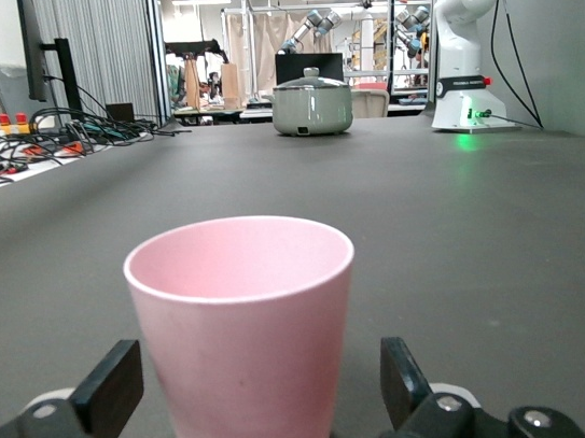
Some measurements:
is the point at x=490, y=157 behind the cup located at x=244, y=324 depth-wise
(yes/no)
yes

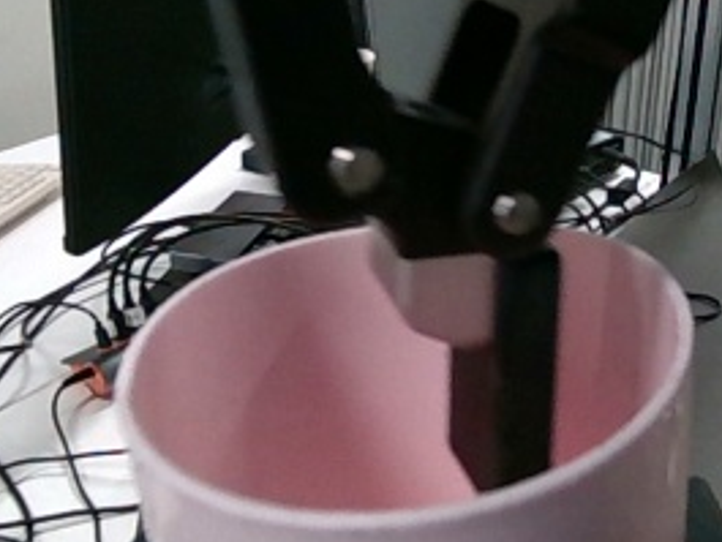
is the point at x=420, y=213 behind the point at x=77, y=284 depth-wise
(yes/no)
no

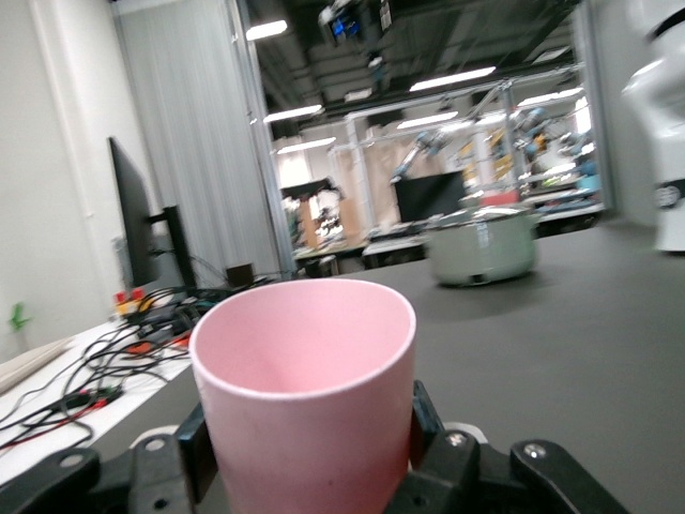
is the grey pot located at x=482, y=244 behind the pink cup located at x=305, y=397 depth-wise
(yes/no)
yes

